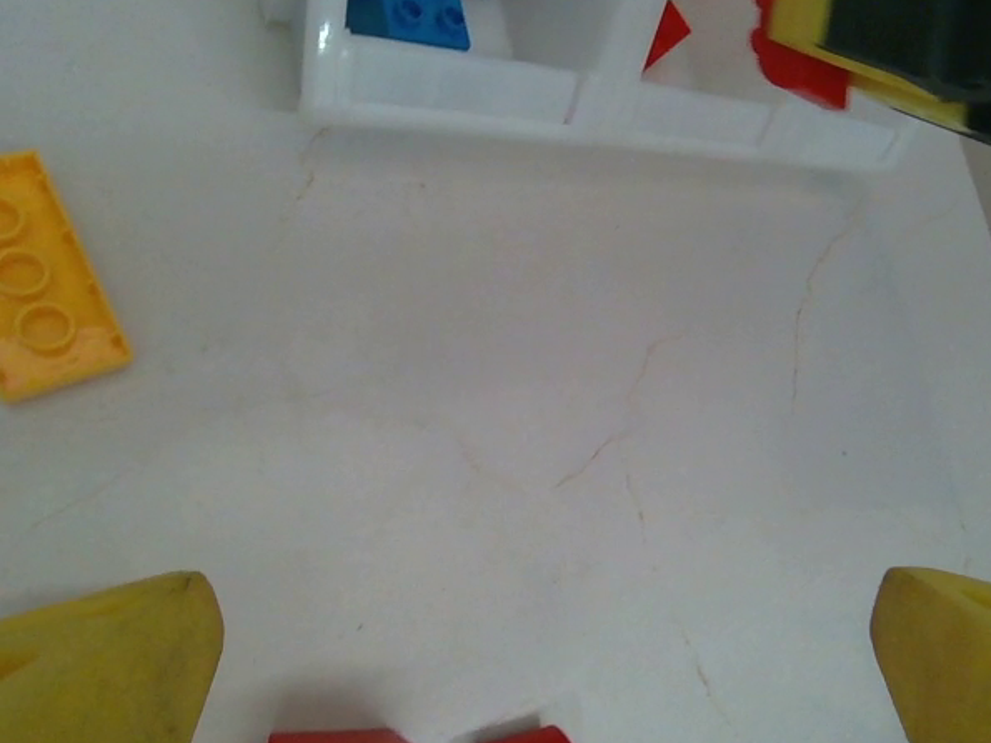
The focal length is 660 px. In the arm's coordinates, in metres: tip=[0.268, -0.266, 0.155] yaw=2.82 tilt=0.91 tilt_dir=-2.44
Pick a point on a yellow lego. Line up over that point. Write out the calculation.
Yellow lego: pixel (60, 335)
Spot straight below the gripper: (299, 580)
Offset right in the image ≈ -0.073 m
Offset up in the image ≈ 0.065 m
Image right, in the arm's axes = (cos(yaw), sin(yaw)) = (cos(2.82), sin(2.82)) = (-0.949, 0.316)
Image up, in the arm's axes = (-sin(yaw), cos(yaw)) = (-0.316, -0.949)
Move = offset right * image right + offset up * image up = -0.073 * (-0.949, 0.316) + 0.065 * (-0.316, -0.949) = (0.049, -0.085) m
New position = tip + move = (0.268, -0.266) + (0.049, -0.085) = (0.317, -0.351) m
Distance to move = sqrt(0.049^2 + (-0.085)^2) = 0.098 m
Lined up before moving (within 0.02 m)? 0.098 >= 0.02, so no
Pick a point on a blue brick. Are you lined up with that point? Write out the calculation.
Blue brick: pixel (405, 2)
Spot straight below the gripper: (299, 580)
Offset right in the image ≈ 0.005 m
Offset up in the image ≈ 0.188 m
Image right, in the arm's axes = (cos(yaw), sin(yaw)) = (cos(2.82), sin(2.82)) = (-0.949, 0.316)
Image up, in the arm's axes = (-sin(yaw), cos(yaw)) = (-0.316, -0.949)
Move = offset right * image right + offset up * image up = 0.005 * (-0.949, 0.316) + 0.188 * (-0.316, -0.949) = (-0.064, -0.177) m
New position = tip + move = (0.268, -0.266) + (-0.064, -0.177) = (0.204, -0.443) m
Distance to move = sqrt((-0.064)^2 + (-0.177)^2) = 0.188 m
Lined up (within 0.02 m)? 0.188 >= 0.02, so no
